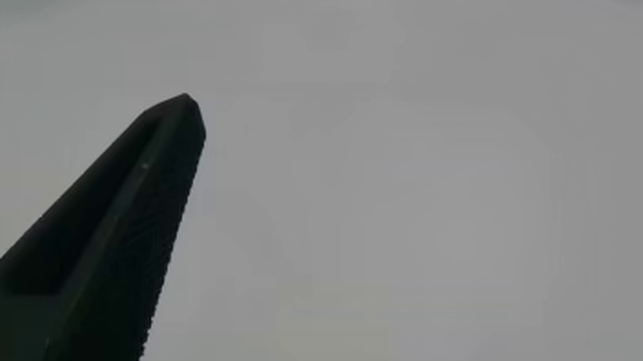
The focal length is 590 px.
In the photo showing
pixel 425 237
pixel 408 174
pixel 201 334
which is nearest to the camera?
pixel 201 334

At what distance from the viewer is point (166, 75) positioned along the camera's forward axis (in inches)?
13.76

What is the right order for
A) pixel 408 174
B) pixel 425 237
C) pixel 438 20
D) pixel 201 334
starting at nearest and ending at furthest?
pixel 201 334
pixel 425 237
pixel 408 174
pixel 438 20

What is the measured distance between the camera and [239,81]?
0.348m

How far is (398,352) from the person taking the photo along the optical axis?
0.236 m

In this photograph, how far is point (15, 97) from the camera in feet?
1.103

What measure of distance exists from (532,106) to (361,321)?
0.561 feet

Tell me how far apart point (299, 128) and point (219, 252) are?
0.280 feet

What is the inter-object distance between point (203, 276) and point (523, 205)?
15.4 centimetres

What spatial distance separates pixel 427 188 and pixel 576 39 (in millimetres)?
178

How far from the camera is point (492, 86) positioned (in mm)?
345

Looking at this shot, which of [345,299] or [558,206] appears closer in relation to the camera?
[345,299]

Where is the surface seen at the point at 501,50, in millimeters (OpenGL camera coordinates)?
(117, 84, -369)

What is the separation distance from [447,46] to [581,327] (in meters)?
0.199

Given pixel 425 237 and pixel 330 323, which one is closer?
pixel 330 323

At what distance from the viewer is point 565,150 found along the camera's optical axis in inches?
12.17

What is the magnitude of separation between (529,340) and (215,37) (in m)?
0.256

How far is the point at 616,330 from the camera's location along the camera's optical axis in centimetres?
23.9

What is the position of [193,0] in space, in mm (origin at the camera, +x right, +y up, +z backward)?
(-85, 121, -404)

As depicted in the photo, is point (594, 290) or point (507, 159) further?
point (507, 159)

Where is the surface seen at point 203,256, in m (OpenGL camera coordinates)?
(-0.050, -0.032, -0.267)

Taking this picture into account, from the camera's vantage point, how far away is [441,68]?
357 mm

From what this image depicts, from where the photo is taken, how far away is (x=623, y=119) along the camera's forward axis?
0.326 m
